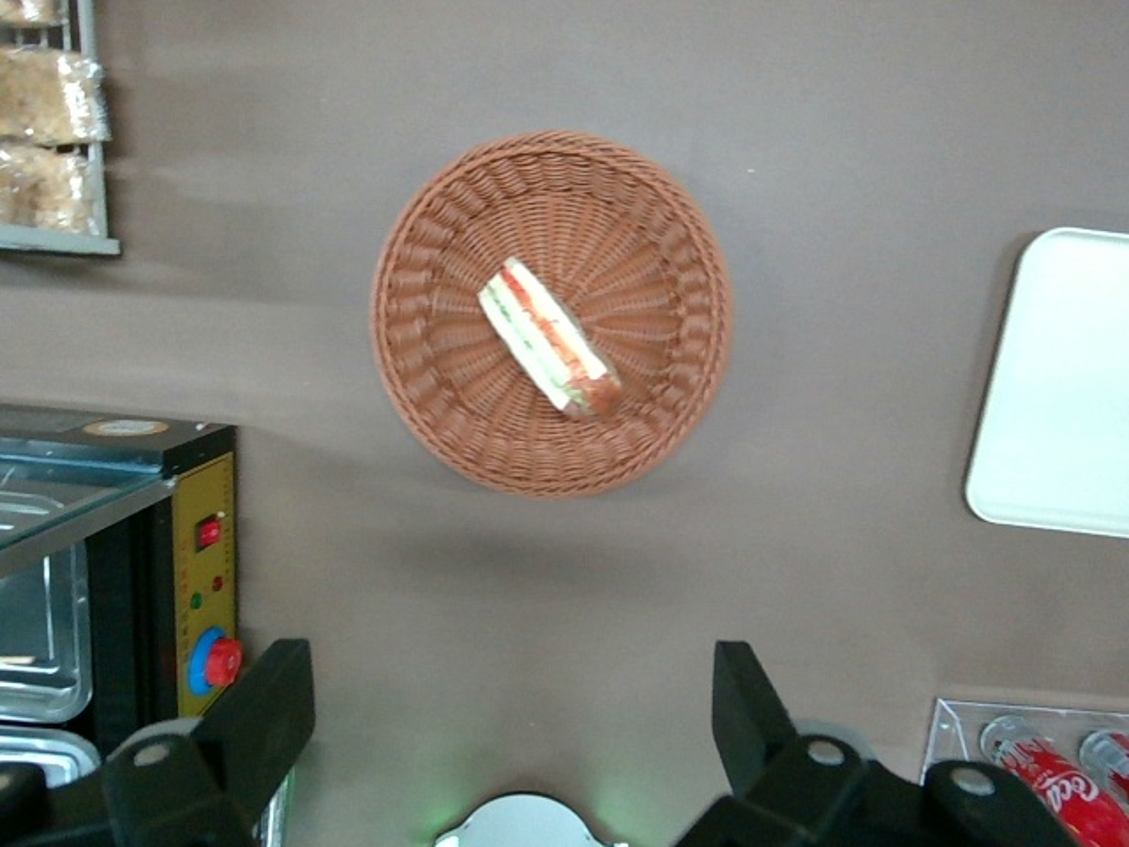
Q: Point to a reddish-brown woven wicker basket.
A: (424, 380)
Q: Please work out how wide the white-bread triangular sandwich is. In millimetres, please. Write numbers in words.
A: fifty-one millimetres
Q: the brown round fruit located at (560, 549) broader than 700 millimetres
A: not in view
